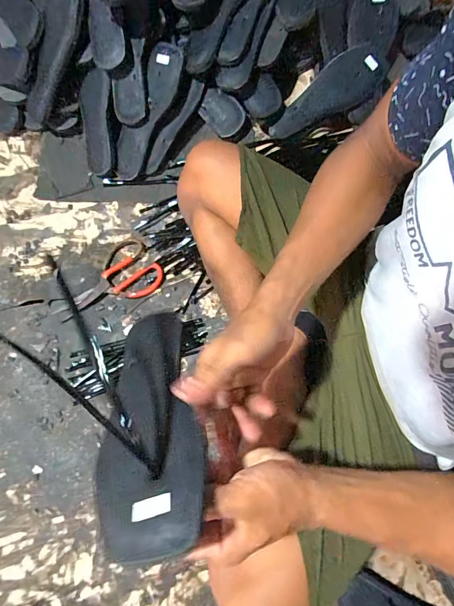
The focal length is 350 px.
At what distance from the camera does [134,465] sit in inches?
10.37

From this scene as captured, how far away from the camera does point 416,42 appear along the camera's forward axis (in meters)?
0.68

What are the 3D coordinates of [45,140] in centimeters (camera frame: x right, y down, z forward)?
(-36.0, -32.1, 70.2)

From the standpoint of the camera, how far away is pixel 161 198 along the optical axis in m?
0.68

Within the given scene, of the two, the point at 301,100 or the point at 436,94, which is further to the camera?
the point at 301,100

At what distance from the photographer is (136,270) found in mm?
670

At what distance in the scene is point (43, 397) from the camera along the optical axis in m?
0.61

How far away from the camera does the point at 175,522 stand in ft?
0.75

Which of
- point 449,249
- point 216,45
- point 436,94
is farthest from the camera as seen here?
point 216,45

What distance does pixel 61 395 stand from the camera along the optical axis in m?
0.61

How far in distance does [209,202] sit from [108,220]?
0.850ft

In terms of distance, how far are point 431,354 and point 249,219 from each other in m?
0.32

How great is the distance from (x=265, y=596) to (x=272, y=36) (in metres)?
0.81

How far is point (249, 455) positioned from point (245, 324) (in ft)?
0.38

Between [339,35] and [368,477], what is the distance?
75.6 cm

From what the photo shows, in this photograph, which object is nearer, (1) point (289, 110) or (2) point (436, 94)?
(2) point (436, 94)

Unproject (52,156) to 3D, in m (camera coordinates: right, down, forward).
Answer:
(-0.346, -0.289, 0.700)

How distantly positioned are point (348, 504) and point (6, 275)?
0.67 metres

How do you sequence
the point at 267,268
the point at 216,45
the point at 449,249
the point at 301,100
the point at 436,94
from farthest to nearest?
1. the point at 301,100
2. the point at 216,45
3. the point at 267,268
4. the point at 436,94
5. the point at 449,249

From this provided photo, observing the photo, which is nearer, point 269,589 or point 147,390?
point 147,390

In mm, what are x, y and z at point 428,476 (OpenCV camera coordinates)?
(188, 161, 330)

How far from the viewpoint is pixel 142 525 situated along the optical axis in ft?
0.76

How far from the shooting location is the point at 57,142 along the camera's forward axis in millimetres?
707
